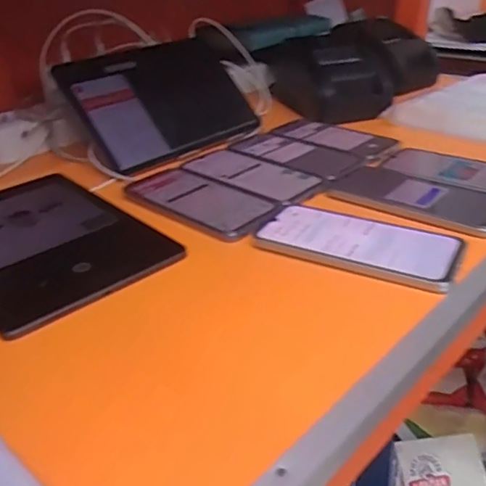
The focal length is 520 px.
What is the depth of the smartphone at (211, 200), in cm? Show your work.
Opposite edges: (137, 181), (259, 226)
Real size across the line of sight ≈ 13.5 cm
Apparent size = sqrt((259 - 137)^2 + (226 - 181)^2) = 130 px
Depth = focal length * real size / apparent size = 520 * 13.5 / 130 = 54.0 cm
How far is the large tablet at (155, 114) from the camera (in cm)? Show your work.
Opposite edges: (51, 70), (258, 123)
Real size across the line of sight ≈ 28.7 cm
Apparent size = sqrt((258 - 51)^2 + (123 - 70)^2) = 214 px
Depth = focal length * real size / apparent size = 520 * 28.7 / 214 = 69.7 cm
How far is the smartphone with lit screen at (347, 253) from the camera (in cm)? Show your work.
Opposite edges: (264, 224), (456, 267)
Real size across the line of sight ≈ 16.9 cm
Apparent size = sqrt((456 - 264)^2 + (267 - 224)^2) = 197 px
Depth = focal length * real size / apparent size = 520 * 16.9 / 197 = 44.6 cm
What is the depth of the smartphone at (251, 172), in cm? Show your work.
Opposite edges: (183, 166), (321, 182)
Real size across the line of sight ≈ 15.8 cm
Apparent size = sqrt((321 - 183)^2 + (182 - 166)^2) = 139 px
Depth = focal length * real size / apparent size = 520 * 15.8 / 139 = 59.1 cm
